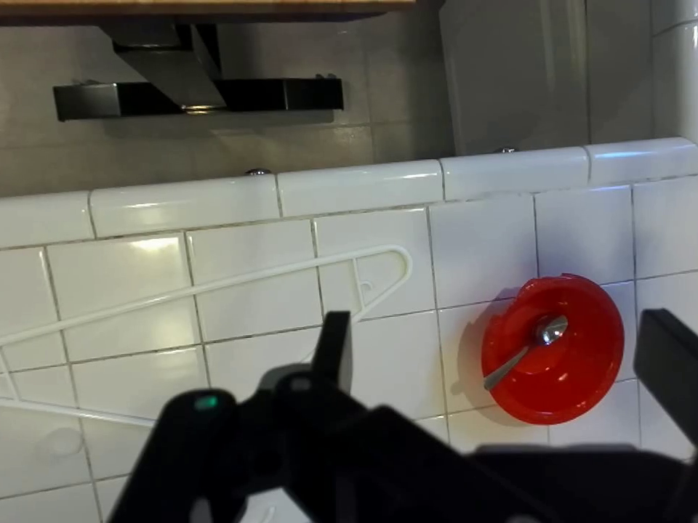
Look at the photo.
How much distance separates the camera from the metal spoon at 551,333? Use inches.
21.3
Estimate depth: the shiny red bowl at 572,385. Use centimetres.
53.9
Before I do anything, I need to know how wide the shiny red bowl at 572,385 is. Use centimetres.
15.2
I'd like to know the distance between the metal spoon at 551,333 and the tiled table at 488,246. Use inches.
4.4
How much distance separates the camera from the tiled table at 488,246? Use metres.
0.523
